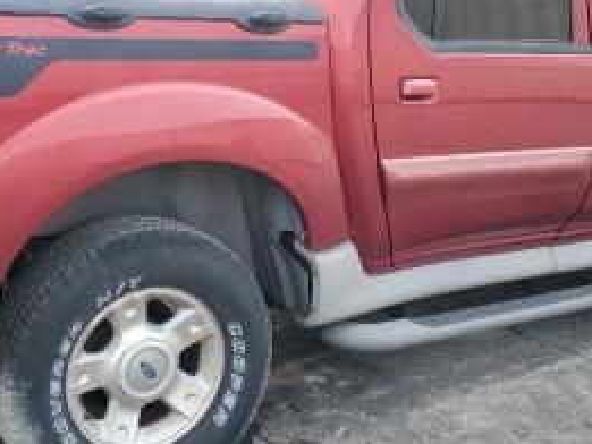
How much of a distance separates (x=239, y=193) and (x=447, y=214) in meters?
0.74

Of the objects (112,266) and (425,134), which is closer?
(112,266)

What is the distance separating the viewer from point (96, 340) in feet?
10.6

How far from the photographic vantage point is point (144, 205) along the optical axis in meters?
3.39

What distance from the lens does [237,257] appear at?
3.36 m

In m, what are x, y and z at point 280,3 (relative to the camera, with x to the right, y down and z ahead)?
(-0.05, -0.62, 3.33)

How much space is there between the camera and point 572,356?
459 centimetres

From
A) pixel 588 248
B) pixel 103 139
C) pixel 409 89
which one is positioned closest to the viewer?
pixel 103 139

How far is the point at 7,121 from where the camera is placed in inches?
112

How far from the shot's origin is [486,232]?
13.4ft

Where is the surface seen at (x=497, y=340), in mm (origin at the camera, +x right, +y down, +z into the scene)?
(805, 473, 4730)

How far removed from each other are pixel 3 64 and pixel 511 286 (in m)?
2.95

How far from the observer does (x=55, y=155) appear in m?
2.91

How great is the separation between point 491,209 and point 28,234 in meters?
1.70

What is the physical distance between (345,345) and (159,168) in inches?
33.8

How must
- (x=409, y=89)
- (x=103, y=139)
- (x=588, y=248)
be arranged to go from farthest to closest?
(x=588, y=248), (x=409, y=89), (x=103, y=139)

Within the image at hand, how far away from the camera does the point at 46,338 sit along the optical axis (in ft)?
9.88

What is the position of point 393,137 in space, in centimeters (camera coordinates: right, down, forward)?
(30, -26, 361)

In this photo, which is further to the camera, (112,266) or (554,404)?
(554,404)

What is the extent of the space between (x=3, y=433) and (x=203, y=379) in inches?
22.6

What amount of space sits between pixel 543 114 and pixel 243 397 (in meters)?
1.45

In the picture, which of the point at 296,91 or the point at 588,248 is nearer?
the point at 296,91

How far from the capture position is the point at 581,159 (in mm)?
4184
